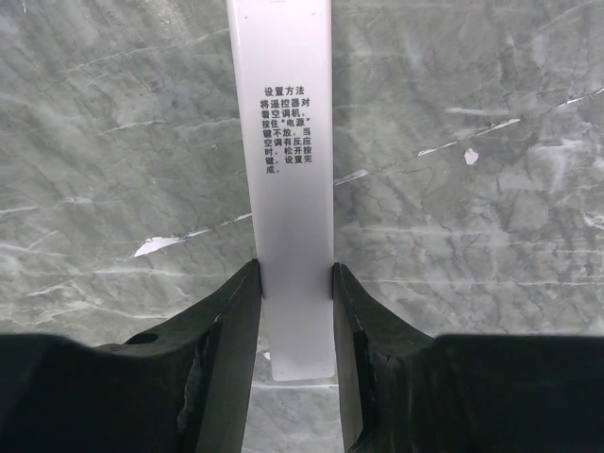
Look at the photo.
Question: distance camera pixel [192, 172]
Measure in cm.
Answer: approx. 14.9 cm

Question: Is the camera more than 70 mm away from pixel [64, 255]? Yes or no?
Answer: yes

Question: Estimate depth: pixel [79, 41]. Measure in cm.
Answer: approx. 12.4 cm

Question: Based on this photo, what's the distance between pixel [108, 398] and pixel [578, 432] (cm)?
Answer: approx. 4.4 cm

